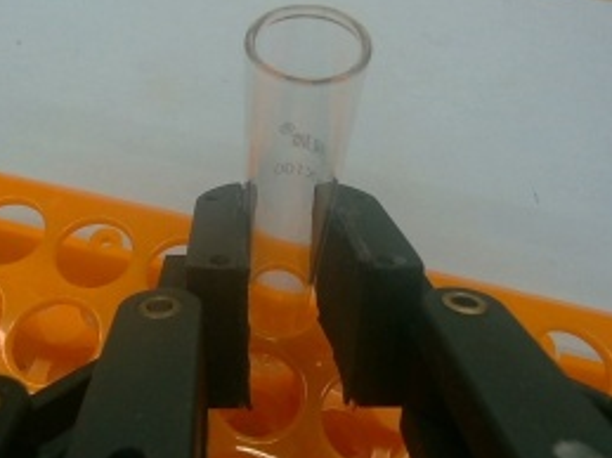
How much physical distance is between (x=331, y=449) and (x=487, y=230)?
0.411ft

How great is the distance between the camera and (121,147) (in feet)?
0.642

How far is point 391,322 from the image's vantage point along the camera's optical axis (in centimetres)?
8.1

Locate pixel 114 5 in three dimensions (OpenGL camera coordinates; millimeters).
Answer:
(-94, 110, -244)

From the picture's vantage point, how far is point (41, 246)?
115mm

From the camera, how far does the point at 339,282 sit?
8.7 cm

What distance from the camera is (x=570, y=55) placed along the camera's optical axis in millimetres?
272

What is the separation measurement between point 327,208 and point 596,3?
0.956 feet

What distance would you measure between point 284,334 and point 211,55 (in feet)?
0.567

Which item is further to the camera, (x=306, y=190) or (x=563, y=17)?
(x=563, y=17)

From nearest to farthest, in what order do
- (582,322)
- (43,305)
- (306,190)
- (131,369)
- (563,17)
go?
(131,369), (306,190), (43,305), (582,322), (563,17)

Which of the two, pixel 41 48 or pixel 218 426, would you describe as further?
pixel 41 48

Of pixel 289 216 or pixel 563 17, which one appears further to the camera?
pixel 563 17

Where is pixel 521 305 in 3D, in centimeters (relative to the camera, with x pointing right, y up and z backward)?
(5.0, -1.8, -12.8)

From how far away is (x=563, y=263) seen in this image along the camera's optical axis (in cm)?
19.9

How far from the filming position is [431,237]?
0.196 meters

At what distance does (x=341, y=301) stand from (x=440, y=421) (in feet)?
0.076

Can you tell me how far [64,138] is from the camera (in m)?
0.194

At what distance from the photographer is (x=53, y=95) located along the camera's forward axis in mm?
205

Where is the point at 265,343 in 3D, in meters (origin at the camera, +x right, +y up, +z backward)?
(-0.008, -0.022, -0.097)

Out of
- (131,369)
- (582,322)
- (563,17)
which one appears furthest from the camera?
(563,17)

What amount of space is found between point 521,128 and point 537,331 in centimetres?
13.7

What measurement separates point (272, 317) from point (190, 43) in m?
0.179
